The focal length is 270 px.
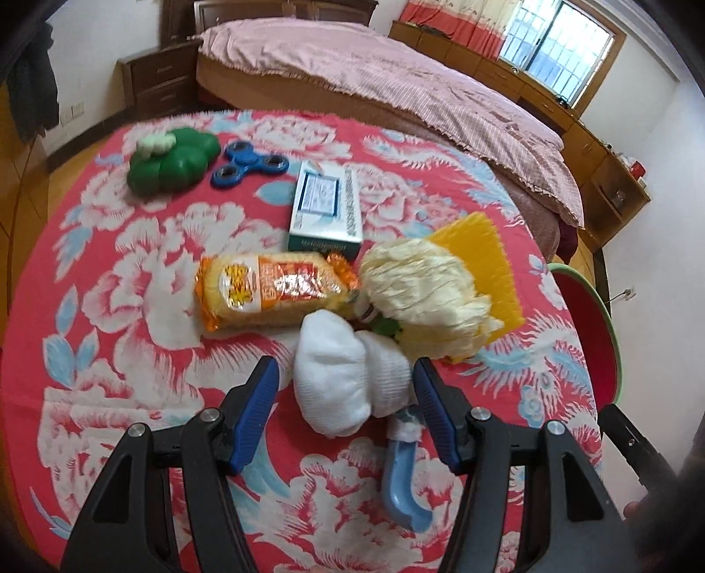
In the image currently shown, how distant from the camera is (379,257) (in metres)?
0.126

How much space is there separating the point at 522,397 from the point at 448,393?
13.2cm

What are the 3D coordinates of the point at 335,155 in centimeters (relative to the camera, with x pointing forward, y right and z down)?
(25.9, -1.5, -14.2)

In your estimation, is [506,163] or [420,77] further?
[420,77]

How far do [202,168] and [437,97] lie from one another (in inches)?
31.57

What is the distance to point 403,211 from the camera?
0.235 m

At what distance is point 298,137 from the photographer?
265mm

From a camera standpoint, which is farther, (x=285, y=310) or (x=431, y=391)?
(x=285, y=310)

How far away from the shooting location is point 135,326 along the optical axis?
0.127 meters

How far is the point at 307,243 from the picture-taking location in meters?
0.172

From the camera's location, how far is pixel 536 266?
25.5cm

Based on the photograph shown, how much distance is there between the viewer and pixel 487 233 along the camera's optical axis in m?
0.139

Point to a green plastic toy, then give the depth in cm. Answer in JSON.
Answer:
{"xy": [172, 159], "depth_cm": 17.0}

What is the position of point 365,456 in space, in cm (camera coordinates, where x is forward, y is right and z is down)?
(12.7, 0.9, 8.9)

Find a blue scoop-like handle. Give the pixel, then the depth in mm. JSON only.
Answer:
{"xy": [401, 485], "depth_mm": 112}

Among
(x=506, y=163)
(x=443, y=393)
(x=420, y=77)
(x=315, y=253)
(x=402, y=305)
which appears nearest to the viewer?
(x=443, y=393)

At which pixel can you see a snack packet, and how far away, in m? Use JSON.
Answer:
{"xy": [269, 290], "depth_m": 0.139}

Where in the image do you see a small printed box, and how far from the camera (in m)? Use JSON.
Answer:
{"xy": [326, 206], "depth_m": 0.185}

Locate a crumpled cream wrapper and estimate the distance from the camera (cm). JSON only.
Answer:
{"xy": [422, 287], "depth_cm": 11.2}

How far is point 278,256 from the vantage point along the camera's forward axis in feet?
0.501

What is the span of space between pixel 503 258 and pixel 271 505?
0.622 ft

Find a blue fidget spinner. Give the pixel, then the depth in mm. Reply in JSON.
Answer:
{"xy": [248, 165], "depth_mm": 211}

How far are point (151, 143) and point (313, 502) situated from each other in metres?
0.276
